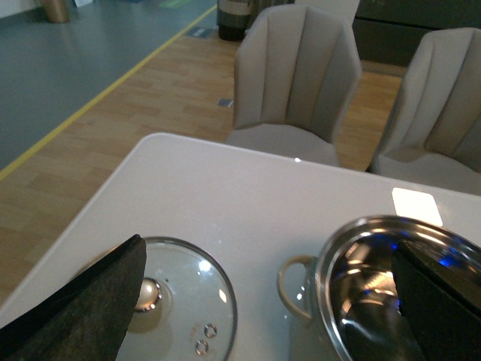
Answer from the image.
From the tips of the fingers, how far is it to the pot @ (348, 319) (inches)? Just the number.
12.9
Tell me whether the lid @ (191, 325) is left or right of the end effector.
left
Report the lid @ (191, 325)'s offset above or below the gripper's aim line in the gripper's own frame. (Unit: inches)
down by 10.4
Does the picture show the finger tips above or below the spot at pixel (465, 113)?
below
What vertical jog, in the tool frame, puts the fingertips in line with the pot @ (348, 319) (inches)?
down by 10.1
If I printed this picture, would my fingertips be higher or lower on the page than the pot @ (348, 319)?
higher
